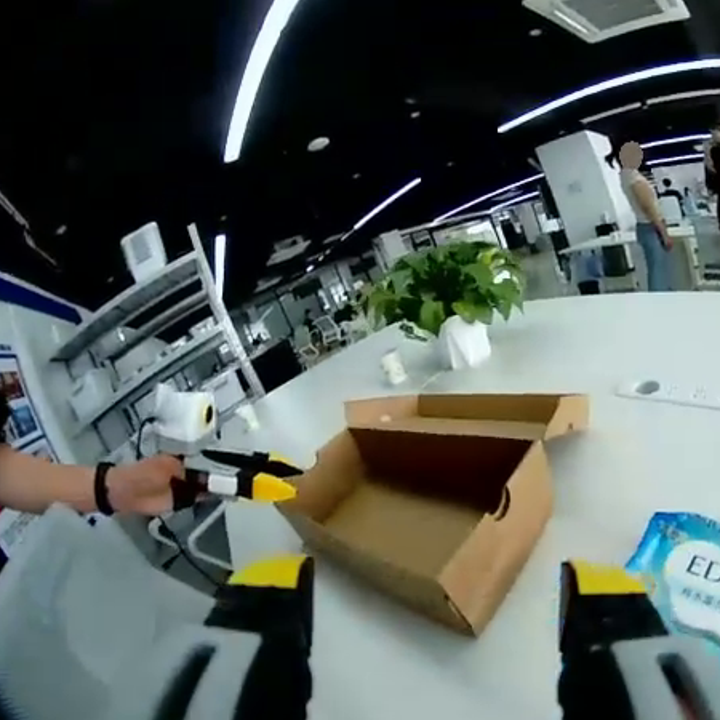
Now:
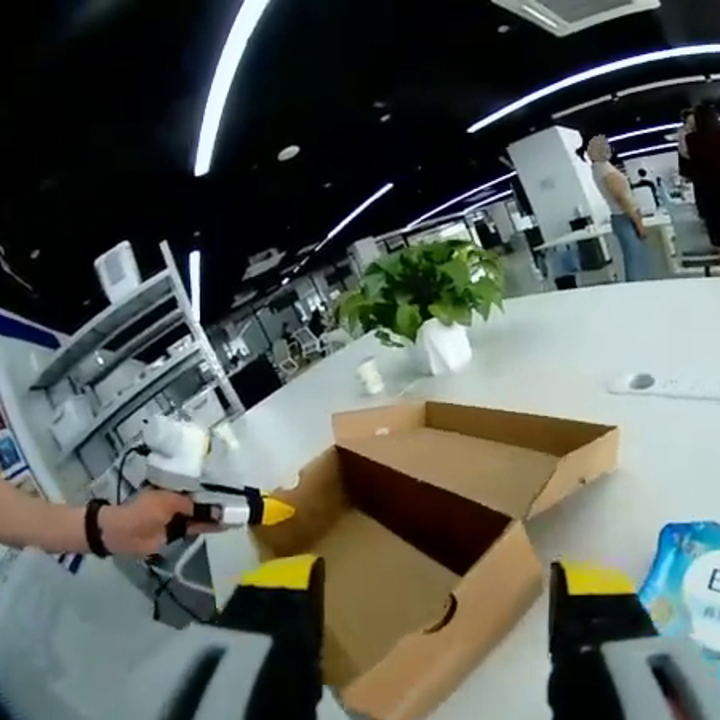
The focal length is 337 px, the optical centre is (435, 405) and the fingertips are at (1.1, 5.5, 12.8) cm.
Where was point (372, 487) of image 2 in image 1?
[391, 465]
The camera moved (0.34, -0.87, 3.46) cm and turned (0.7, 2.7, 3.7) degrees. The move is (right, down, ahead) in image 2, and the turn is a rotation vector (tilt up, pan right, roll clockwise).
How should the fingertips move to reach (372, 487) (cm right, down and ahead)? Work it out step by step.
Match in image 1: (391, 465)
Lens distortion: too large to triangulate
Depth by eye ≈ 37.5 cm
Right of the camera ≈ -7.3 cm
Down from the camera ≈ 9.4 cm
Offset = (right, down, depth) − fingertips = (-7.3, 9.4, 37.5) − (1.1, 5.5, 12.8) = (-8.4, 3.9, 24.7) cm
Would the fingertips close on that exact spot? no
